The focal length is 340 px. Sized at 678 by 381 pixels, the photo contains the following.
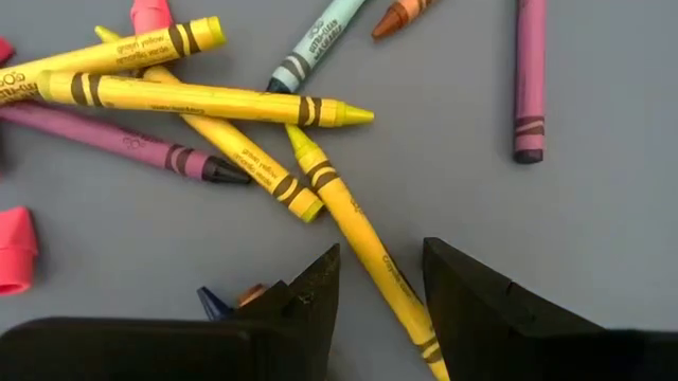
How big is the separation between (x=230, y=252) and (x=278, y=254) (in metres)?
0.01

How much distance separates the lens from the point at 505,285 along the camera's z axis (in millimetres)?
72

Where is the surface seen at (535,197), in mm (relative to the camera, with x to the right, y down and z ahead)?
(65, 1, 114)

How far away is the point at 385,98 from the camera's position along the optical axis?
11.5cm

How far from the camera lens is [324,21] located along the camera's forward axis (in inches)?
4.33

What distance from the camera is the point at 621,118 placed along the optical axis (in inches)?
4.72

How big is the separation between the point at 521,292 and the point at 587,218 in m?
0.07

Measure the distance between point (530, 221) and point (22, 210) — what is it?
0.16 m

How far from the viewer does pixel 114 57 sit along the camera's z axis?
96 millimetres

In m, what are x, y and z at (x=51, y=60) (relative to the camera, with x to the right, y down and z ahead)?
(-0.080, -0.037, 0.094)

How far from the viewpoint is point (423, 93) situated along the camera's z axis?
0.381ft

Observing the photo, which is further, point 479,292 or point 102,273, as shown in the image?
point 102,273

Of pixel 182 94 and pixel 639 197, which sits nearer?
pixel 182 94

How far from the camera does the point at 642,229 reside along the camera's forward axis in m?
0.12

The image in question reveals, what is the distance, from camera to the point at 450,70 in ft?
0.39

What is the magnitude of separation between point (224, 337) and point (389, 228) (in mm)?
79

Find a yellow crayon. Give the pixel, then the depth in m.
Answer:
[360, 238], 0.102 m
